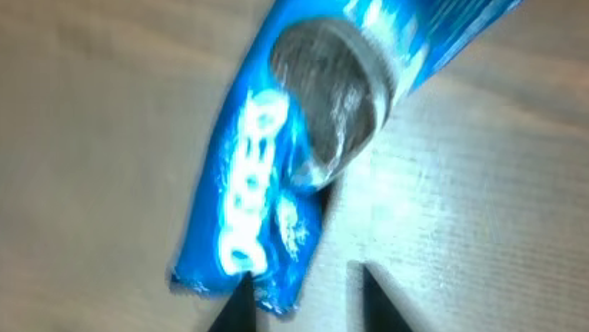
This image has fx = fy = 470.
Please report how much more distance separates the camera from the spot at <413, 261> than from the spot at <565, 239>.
About 1.1 inches.

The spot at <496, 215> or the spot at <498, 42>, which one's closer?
The spot at <498, 42>.

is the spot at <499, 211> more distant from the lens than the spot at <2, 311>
No.

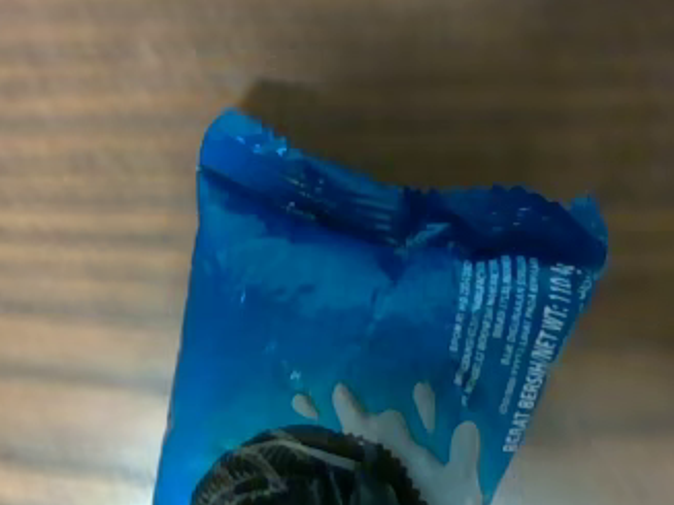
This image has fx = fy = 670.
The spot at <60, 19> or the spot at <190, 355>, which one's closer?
The spot at <190, 355>.

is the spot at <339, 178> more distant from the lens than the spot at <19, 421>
No.

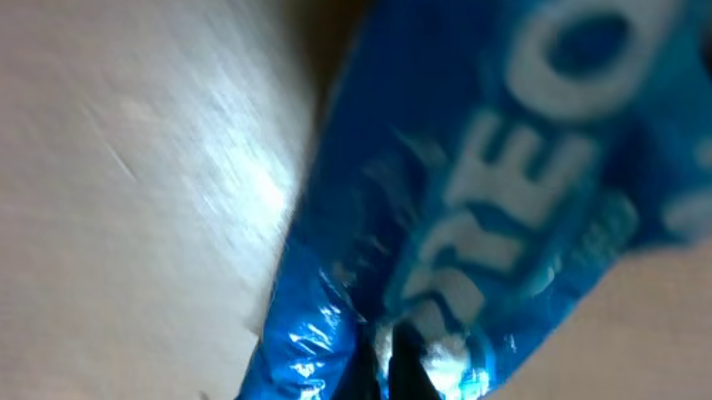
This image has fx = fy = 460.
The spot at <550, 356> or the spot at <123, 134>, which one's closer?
The spot at <123, 134>.

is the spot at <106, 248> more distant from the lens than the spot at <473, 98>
Yes.

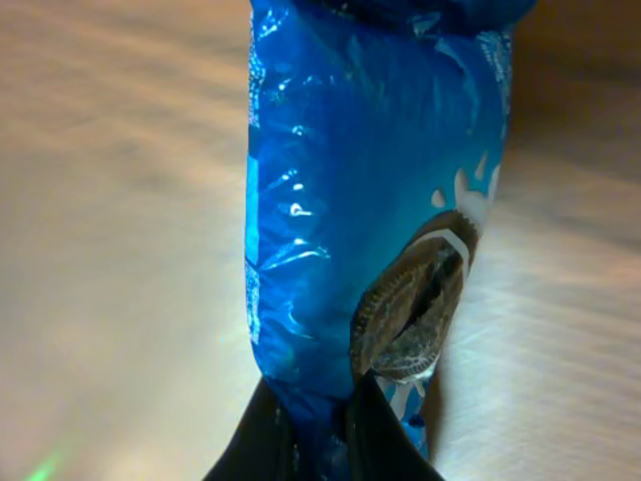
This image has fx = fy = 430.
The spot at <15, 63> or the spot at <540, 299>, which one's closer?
The spot at <540, 299>.

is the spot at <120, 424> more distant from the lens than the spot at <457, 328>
Yes.

